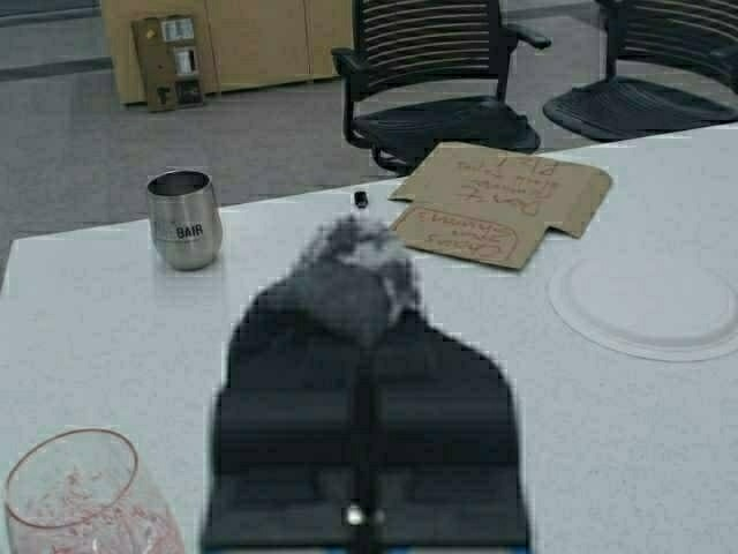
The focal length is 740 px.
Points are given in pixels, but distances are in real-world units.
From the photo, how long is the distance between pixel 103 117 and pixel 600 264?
3342mm

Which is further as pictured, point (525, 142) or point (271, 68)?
point (271, 68)

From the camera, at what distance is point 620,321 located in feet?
2.51

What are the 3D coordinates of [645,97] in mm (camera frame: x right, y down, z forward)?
(717, -475, 2110)

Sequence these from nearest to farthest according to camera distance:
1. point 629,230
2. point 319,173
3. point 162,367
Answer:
1. point 162,367
2. point 629,230
3. point 319,173

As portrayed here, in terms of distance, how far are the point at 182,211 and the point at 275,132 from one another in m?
2.73

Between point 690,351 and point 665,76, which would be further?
point 665,76

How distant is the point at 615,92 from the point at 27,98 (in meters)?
3.14

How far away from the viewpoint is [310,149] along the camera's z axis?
128.72 inches

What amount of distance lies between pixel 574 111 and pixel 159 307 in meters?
1.51

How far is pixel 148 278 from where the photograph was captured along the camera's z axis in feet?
2.81

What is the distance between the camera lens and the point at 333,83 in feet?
13.05

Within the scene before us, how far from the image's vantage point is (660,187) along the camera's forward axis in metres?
1.03

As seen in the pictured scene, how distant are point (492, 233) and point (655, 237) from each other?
0.664 feet

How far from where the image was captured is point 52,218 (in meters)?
2.79

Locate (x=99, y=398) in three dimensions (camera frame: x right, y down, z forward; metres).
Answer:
(-0.273, 0.126, 0.684)

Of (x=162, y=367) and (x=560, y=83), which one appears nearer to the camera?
(x=162, y=367)

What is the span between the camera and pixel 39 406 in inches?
26.69

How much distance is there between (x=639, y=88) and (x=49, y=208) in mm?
2199

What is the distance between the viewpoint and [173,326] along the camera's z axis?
2.549 feet

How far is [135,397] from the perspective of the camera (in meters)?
0.69

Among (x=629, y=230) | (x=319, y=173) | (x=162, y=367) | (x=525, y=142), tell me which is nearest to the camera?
(x=162, y=367)

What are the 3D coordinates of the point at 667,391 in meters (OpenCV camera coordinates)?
(0.249, 0.119, 0.675)
